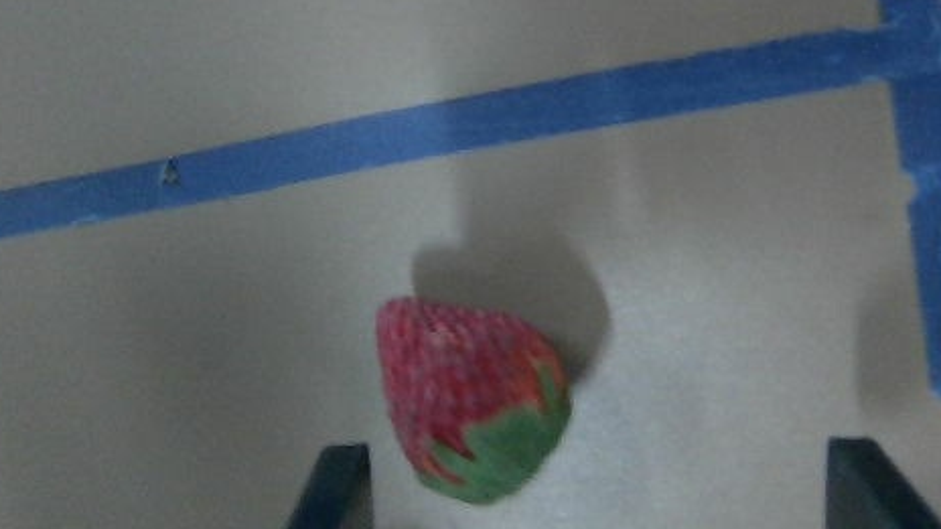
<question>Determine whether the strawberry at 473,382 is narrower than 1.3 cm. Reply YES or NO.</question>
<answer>NO</answer>
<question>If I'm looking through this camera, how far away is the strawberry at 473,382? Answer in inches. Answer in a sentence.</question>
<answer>The strawberry at 473,382 lies at roughly 5.9 in from the camera.</answer>
